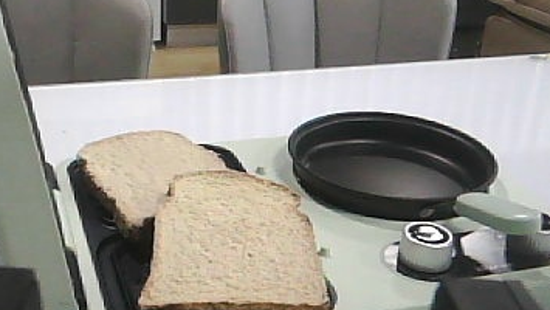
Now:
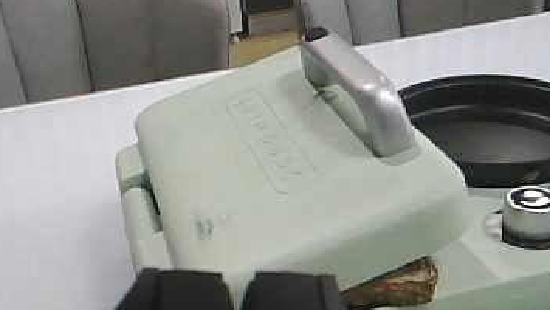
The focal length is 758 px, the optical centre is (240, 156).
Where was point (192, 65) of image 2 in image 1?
[110, 70]
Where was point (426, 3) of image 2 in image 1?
[343, 37]
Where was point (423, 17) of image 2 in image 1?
[338, 50]
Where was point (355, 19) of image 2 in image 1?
[274, 44]
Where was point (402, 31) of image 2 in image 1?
[317, 62]
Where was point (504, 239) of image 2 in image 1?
[398, 269]
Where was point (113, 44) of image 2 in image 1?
[31, 39]
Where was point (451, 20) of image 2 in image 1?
[364, 56]
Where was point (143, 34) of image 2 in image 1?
[62, 33]
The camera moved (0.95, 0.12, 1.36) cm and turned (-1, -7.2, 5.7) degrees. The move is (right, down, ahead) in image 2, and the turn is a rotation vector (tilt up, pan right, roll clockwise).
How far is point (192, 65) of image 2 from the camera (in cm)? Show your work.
In image 1: (110, 70)
Lens distortion: small
Without the rotation = (110, 70) rotated by (1, 7.2, -5.7) degrees = (198, 66)
Shift in x = 198 − 192 = 6 px, too small to triangulate
Depth ≈ 130.9 cm
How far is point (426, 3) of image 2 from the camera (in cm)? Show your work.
In image 1: (343, 37)
Lens distortion: small
Without the rotation = (343, 37) rotated by (1, 7.2, -5.7) degrees = (429, 6)
Shift in x = 429 − 426 = 3 px, too small to triangulate
Depth ≈ 144.0 cm
